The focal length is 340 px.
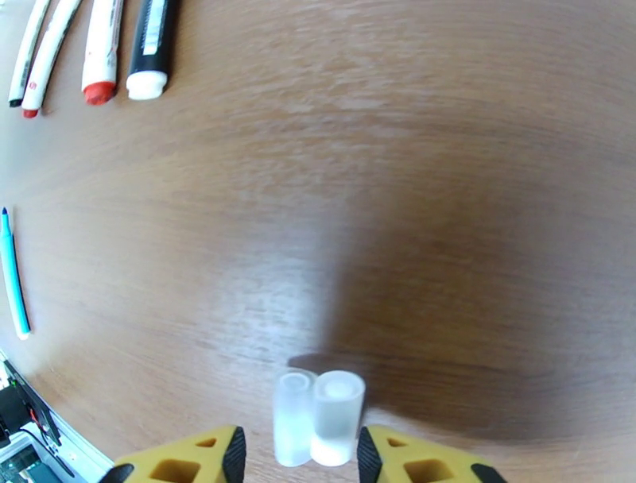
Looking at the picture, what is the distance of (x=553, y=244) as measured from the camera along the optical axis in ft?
0.24

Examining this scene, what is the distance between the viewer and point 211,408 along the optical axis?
0.14 m

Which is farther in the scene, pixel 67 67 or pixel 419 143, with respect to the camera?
pixel 67 67

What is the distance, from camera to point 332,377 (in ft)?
0.32

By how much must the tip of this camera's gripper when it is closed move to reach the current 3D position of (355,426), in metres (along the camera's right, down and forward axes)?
(0.012, 0.001, 0.006)

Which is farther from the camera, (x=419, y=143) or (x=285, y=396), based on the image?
(x=285, y=396)

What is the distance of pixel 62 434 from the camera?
0.28 metres

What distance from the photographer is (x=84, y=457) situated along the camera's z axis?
0.27 metres

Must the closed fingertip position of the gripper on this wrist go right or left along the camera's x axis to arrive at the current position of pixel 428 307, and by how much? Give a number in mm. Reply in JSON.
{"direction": "right", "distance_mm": 31}

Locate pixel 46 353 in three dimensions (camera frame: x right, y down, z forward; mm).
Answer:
(-236, 78, 219)

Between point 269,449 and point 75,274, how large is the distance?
0.466 feet

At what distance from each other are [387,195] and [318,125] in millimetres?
28

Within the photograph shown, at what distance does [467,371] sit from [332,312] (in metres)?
0.05

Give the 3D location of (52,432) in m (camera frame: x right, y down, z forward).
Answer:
(-0.325, 0.209, 0.279)

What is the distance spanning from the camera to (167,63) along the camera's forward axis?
0.10 m

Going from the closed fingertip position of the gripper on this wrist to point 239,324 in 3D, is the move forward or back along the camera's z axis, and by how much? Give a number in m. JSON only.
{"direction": "forward", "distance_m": 0.026}

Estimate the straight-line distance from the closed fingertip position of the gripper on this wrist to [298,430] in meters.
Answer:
0.01

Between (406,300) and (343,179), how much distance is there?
0.125 ft

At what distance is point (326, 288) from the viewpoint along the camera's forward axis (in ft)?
0.33

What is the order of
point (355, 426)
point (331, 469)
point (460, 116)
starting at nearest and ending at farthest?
point (460, 116)
point (355, 426)
point (331, 469)

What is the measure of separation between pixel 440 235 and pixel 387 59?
5.1cm

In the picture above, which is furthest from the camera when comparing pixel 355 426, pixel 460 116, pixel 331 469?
pixel 331 469

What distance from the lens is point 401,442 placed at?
3.00 inches

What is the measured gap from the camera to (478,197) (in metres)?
0.08

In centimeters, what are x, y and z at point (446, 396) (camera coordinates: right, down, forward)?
(4.3, 4.1, 9.4)

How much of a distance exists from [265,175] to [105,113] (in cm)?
9.6

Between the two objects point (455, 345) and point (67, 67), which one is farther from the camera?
point (67, 67)
